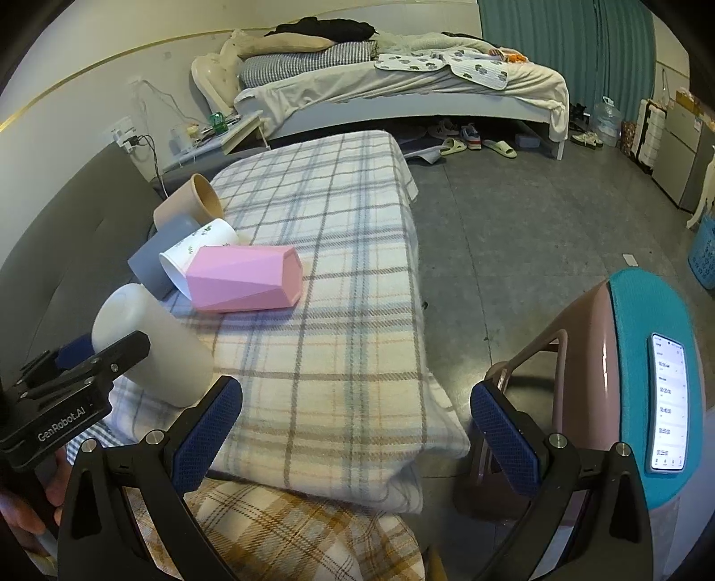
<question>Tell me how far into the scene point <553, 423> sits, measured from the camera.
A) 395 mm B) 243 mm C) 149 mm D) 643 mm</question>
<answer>B) 243 mm</answer>
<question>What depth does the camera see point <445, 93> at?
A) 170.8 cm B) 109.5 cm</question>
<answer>B) 109.5 cm</answer>
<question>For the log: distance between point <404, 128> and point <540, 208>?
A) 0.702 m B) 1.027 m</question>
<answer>B) 1.027 m</answer>
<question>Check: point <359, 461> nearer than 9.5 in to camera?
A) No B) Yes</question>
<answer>B) Yes</answer>
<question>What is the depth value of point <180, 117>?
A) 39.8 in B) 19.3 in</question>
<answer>A) 39.8 in</answer>
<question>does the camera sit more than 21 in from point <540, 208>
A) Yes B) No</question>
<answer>A) Yes</answer>
